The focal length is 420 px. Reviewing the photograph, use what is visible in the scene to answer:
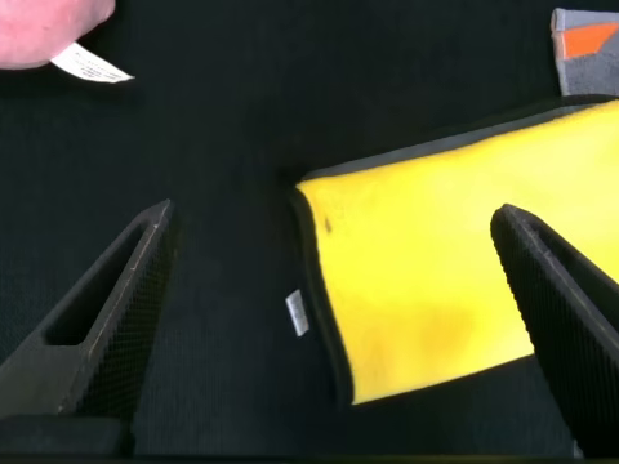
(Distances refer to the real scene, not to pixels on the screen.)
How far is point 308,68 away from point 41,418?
0.271 meters

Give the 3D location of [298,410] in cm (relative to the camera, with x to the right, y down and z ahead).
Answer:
(-0.7, 10.7, 24.8)

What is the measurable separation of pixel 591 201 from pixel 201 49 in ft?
0.883

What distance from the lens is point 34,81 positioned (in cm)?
25.6

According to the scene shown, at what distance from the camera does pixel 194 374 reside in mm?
242

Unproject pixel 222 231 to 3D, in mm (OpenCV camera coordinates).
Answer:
(-54, 0, 259)

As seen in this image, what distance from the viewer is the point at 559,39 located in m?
0.324

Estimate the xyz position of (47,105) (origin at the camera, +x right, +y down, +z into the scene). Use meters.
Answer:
(-0.165, -0.080, 0.255)

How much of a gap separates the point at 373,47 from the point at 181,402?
0.882 feet

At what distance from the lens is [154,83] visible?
268mm

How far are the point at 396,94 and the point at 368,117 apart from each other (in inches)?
1.14

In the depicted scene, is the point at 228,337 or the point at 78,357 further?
the point at 228,337

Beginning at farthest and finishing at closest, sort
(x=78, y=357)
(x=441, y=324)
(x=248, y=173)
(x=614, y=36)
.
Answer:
(x=614, y=36) → (x=248, y=173) → (x=441, y=324) → (x=78, y=357)

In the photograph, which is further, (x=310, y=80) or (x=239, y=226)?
(x=310, y=80)

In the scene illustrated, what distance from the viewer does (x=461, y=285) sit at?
0.246 meters

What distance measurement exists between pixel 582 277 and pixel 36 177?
0.276 meters

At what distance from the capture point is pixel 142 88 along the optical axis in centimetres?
26.7

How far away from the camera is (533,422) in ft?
0.903

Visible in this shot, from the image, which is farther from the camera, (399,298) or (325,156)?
(325,156)

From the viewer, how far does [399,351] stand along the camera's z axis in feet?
0.790

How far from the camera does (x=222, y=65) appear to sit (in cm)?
27.8

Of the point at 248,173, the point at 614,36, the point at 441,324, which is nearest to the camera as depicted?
the point at 441,324

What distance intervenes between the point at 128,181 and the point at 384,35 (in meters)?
0.207
